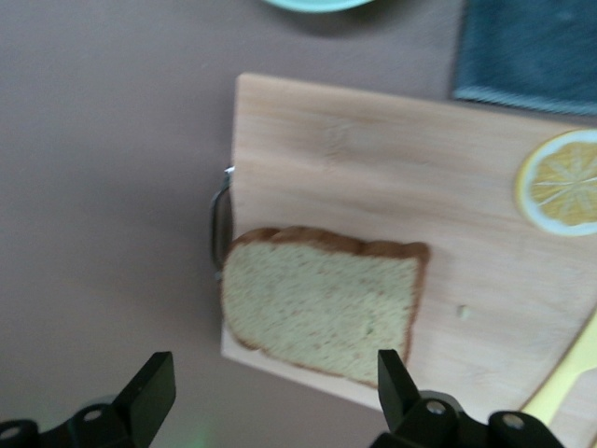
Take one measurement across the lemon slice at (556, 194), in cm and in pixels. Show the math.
Actual size: about 5.5 cm
Edges: (556, 137), (556, 233)
Size in pixels = 233 - 137 = 96 px
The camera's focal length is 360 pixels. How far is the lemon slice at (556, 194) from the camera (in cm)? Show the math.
Depth = focal length * actual size / size in pixels = 360 * 5.5 / 96 = 20.6 cm
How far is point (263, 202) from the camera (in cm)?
25.8
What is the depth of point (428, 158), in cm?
21.3
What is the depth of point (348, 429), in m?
0.324
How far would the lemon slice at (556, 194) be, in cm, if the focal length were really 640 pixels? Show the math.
Depth = focal length * actual size / size in pixels = 640 * 5.5 / 96 = 36.7 cm
